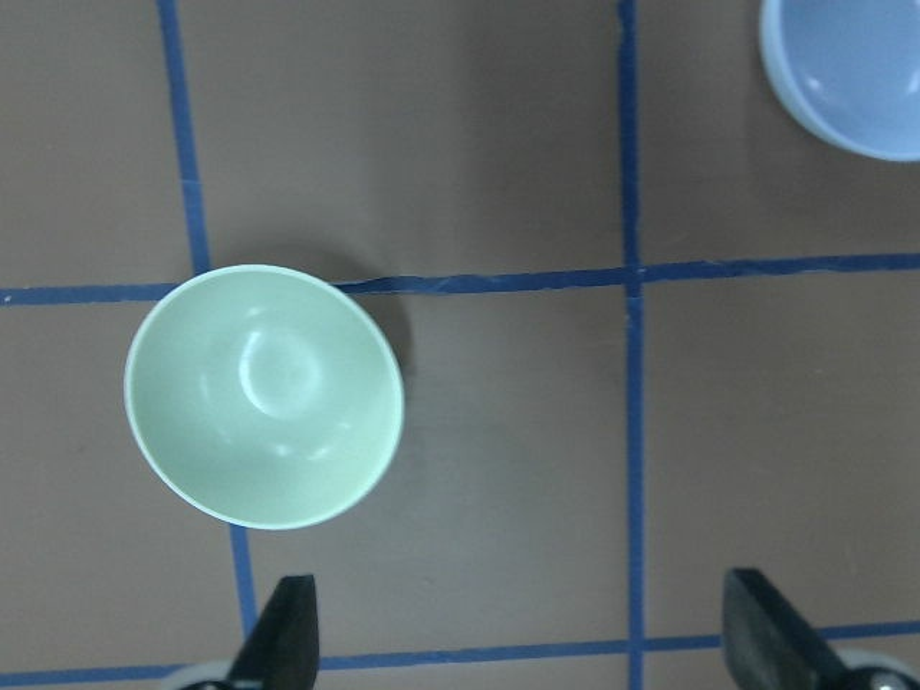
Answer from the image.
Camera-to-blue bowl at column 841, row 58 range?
It's roughly 35.4 cm from the lens.
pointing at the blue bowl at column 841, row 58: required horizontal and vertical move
Translate 18.7 cm to the right and 18.9 cm up.
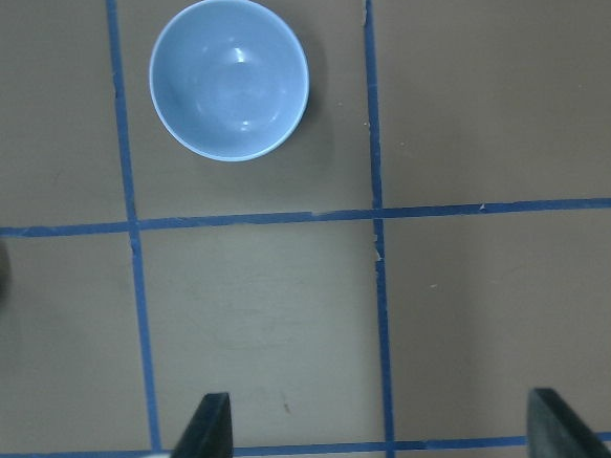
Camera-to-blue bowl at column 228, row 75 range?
It's roughly 45.3 cm from the lens.
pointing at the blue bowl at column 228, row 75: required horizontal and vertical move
Translate 11.7 cm to the left and 16.4 cm up.
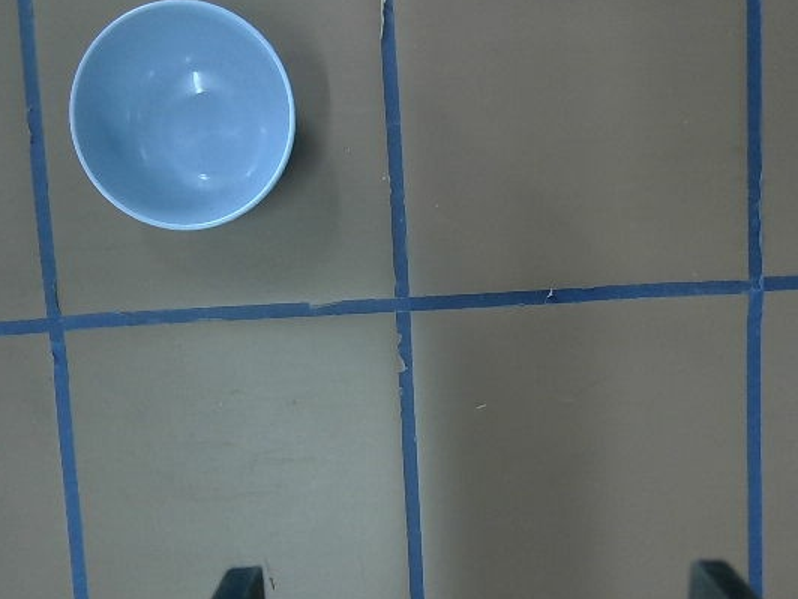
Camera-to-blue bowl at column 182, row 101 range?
It's roughly 45.6 cm from the lens.
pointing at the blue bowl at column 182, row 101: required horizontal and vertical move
Translate 17.0 cm to the left and 17.3 cm up.
